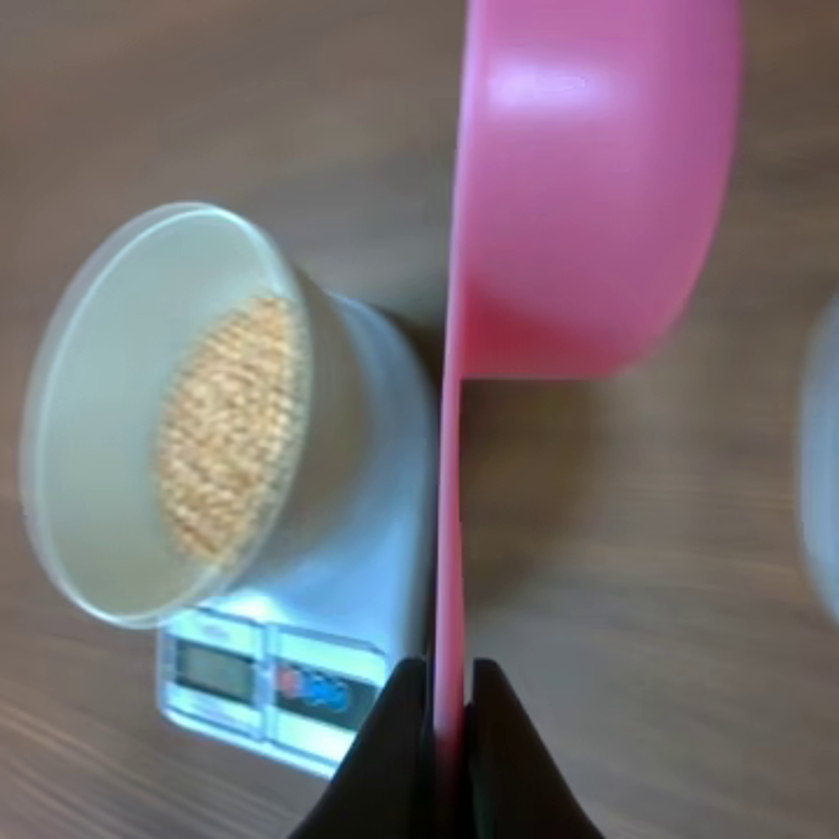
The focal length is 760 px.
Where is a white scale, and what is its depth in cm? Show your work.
Location: (280, 656)
Edges: (240, 744), (425, 381)
Size in the image = √((425 − 240)² + (744 − 381)²) = 407 px
Real size ≈ 19.4 cm
Distance from the camera = focal length × real size / size in the image = 760 × 19.4 / 407 = 36.2 cm
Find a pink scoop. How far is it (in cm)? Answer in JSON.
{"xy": [602, 78], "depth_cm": 9.1}
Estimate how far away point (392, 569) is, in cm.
31.9
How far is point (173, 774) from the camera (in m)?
0.400
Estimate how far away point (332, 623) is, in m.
0.332
